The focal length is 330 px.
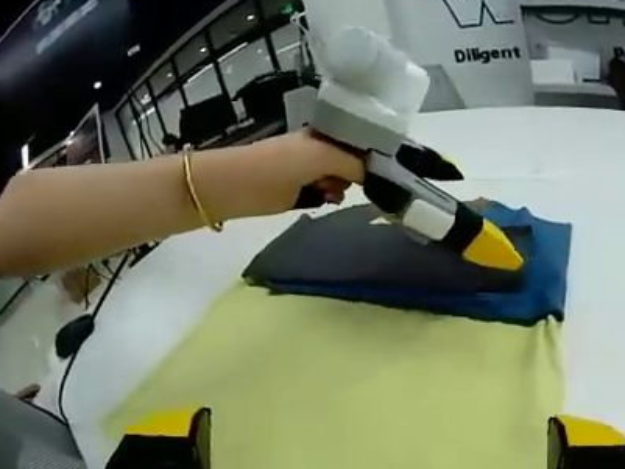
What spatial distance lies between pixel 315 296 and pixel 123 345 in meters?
0.279

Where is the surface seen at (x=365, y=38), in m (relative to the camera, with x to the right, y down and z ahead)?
(0.026, -0.119, 0.171)

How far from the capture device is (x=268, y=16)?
323.4 centimetres

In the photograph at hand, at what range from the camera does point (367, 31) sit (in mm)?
171

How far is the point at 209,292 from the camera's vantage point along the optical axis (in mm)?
411

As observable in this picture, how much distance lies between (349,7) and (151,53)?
3.701m

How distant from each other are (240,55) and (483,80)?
9.550ft

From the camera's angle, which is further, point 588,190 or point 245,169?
point 588,190

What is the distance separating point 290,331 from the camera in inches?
11.31

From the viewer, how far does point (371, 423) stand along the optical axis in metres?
0.179

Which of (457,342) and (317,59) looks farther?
(317,59)

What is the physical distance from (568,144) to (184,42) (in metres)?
4.930

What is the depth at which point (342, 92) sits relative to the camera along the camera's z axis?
0.192 meters

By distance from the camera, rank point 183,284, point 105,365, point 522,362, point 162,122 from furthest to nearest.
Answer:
point 162,122, point 183,284, point 105,365, point 522,362

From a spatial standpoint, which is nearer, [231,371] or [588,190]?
[231,371]

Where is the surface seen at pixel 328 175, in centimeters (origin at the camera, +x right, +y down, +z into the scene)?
(1.0, -4.0, 21.9)

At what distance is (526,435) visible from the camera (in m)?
0.128

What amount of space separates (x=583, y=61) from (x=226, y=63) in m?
3.904

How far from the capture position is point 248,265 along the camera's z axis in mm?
405

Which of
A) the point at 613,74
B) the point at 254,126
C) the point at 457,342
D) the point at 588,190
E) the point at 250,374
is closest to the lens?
the point at 457,342

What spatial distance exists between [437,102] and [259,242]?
5.934 ft

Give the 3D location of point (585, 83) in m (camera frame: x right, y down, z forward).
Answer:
(1.517, -0.963, 1.282)

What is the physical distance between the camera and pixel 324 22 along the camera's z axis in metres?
2.294
